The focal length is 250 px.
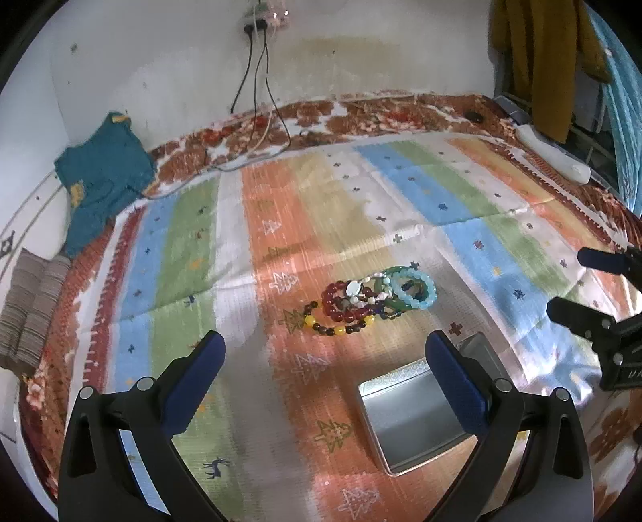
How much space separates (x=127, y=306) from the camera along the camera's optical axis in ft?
1.085

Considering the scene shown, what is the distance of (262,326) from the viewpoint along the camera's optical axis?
0.991 ft

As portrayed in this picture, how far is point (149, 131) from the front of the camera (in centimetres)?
70.9

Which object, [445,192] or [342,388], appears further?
[445,192]

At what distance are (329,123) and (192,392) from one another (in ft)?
2.827

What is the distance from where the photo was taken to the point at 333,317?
0.304 m

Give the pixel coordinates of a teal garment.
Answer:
[100,181]

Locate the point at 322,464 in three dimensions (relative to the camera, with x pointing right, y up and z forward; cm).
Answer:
(-0.3, -19.4, 18.1)

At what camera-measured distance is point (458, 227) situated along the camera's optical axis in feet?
1.286

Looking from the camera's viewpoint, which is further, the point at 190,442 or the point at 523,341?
the point at 523,341

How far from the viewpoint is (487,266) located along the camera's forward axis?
13.37 inches

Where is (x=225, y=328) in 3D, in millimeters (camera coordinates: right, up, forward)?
(-133, -84, 300)

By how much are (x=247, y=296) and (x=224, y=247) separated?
0.406 ft

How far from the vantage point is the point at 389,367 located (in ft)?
0.854

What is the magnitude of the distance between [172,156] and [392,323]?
2.839 feet

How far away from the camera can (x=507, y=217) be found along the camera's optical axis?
41.7cm

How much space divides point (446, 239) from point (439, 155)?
1.248ft

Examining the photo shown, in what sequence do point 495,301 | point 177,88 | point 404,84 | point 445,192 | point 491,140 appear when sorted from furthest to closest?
point 404,84
point 491,140
point 177,88
point 445,192
point 495,301
